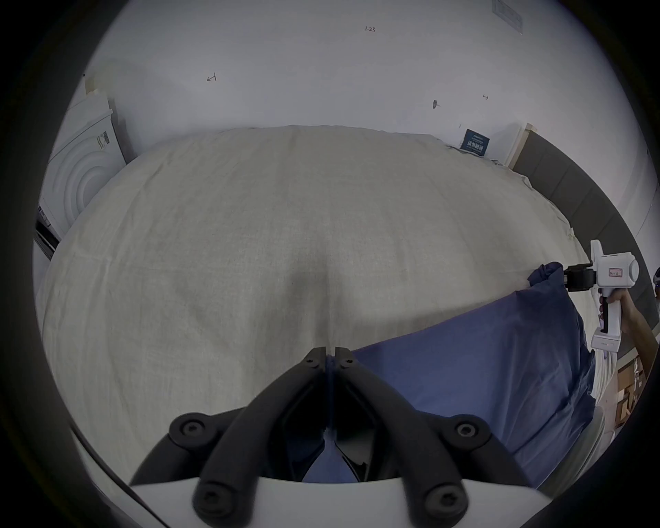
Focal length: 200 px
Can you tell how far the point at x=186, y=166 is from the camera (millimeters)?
Close to 384 mm.
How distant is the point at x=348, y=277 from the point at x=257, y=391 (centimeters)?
I'd say 15.1 cm.
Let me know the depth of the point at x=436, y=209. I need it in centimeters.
Somewhere near 31.9 cm.
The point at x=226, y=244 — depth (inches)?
It's roughly 9.2 in from the lens.
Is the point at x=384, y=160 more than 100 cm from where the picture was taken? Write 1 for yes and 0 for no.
0
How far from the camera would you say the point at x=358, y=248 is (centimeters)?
About 24.7 cm from the camera.
